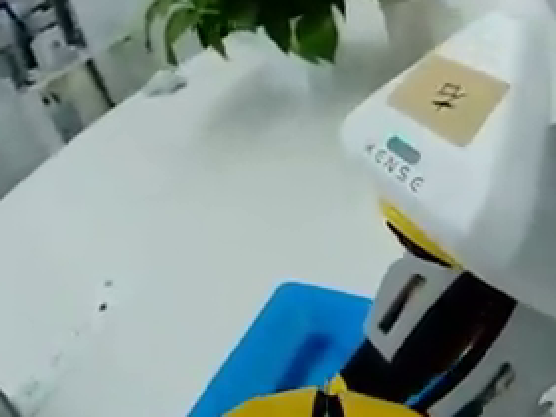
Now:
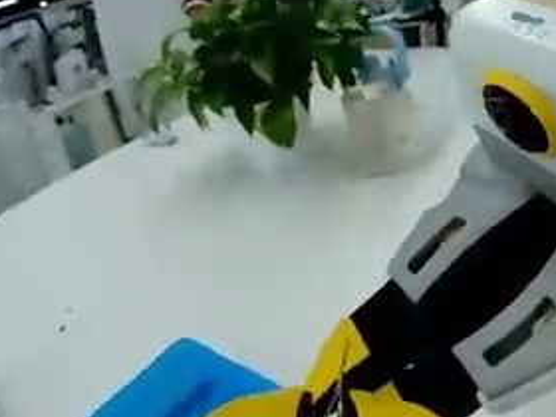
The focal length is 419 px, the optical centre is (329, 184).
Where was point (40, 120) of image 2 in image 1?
[27, 99]
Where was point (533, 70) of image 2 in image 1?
moved
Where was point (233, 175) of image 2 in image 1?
[265, 103]
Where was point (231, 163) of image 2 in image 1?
[260, 92]
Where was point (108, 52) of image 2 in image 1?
[84, 23]
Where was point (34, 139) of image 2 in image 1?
[25, 117]
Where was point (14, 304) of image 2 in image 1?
[38, 290]
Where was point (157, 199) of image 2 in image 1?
[182, 144]
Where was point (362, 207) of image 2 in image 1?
hidden
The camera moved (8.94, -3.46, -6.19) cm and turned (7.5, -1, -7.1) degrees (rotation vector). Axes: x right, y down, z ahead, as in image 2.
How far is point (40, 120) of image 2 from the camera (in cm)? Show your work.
In image 1: (27, 99)
Lens distortion: too large to triangulate
Depth ≈ 204.3 cm
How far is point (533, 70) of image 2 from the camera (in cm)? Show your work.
In image 1: it moved, so can't triangulate
Depth ≈ 8.2 cm
